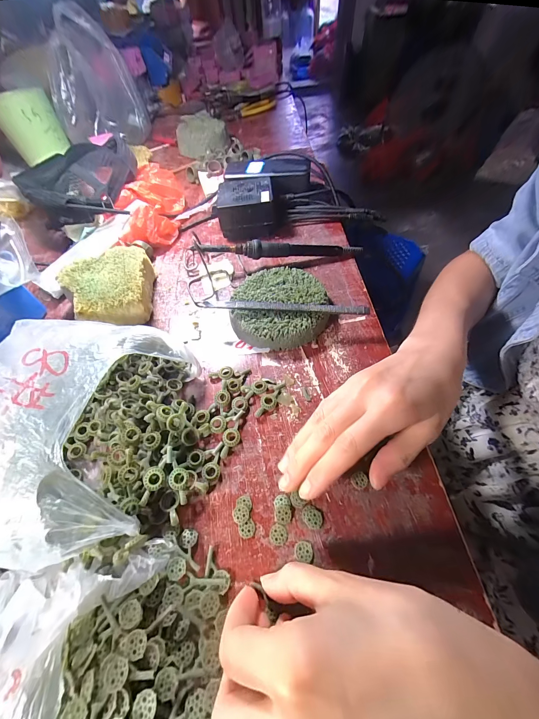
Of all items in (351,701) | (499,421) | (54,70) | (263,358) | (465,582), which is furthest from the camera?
(54,70)

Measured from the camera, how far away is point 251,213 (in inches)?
14.25

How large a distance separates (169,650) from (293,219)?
44.7 centimetres

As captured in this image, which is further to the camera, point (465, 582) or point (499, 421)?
point (499, 421)

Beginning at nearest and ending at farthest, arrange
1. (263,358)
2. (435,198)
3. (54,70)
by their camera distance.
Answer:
1. (263,358)
2. (54,70)
3. (435,198)

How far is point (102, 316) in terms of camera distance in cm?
28.2

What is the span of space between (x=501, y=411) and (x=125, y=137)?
34.05 inches

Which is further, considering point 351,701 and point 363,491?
point 363,491

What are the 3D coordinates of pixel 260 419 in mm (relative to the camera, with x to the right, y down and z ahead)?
(-8, 51, 240)

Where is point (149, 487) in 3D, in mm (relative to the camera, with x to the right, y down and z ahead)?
(-83, 88, 192)

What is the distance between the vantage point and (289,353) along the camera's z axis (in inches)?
10.87

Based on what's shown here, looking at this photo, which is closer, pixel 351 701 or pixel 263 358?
pixel 351 701

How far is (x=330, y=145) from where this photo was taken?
217.4cm

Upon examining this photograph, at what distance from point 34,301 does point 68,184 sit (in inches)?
7.52

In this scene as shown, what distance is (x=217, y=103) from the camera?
686 mm

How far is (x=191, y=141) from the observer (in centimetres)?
56.4

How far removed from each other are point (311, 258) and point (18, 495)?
34.9cm

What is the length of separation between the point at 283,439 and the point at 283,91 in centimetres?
100.4

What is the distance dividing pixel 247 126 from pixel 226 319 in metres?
0.625

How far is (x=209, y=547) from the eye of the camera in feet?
0.630

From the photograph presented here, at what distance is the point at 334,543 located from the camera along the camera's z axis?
18.9 cm

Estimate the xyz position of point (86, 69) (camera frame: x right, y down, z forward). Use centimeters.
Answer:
(-38.2, -60.6, 53.9)

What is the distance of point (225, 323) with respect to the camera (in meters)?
0.302
